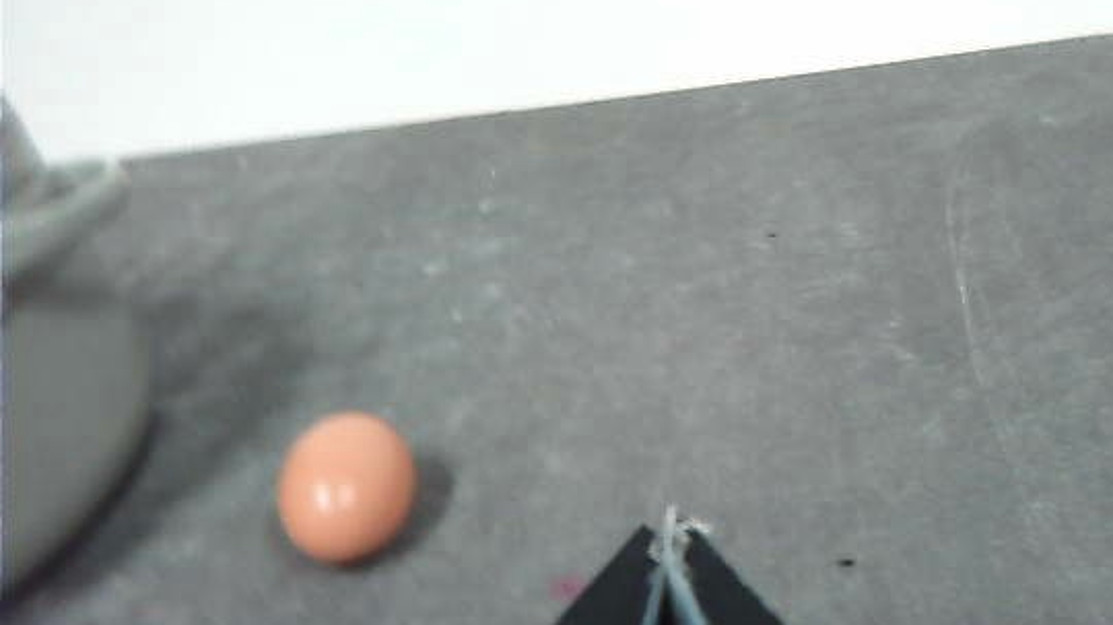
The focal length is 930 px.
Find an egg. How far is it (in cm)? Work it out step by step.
Pixel: (347, 485)
Endpoints: (347, 413), (347, 564)
Size in pixels = 564 − 413 = 151 px
True size ≈ 5.3 cm
Distance from the camera = focal length × true size ÷ size in pixels = 930 × 5.3 ÷ 151 = 32.6 cm
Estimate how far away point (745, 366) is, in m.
0.39
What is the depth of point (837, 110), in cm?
64.9
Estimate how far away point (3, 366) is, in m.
0.29
